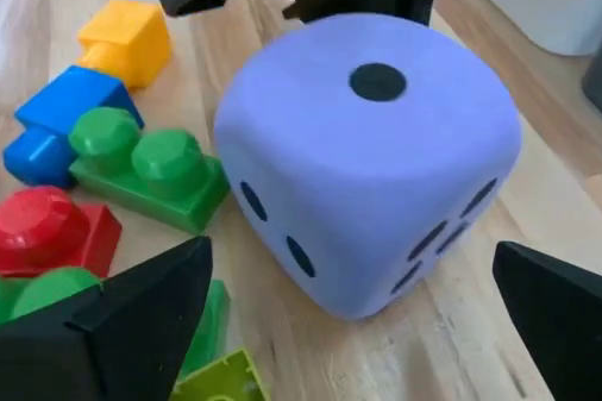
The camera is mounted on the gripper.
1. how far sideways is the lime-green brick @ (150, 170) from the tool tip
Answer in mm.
left by 77
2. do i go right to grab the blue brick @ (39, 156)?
no
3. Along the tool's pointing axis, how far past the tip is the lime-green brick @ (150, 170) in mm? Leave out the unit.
46
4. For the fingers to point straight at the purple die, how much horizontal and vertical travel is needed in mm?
right by 2, up by 34
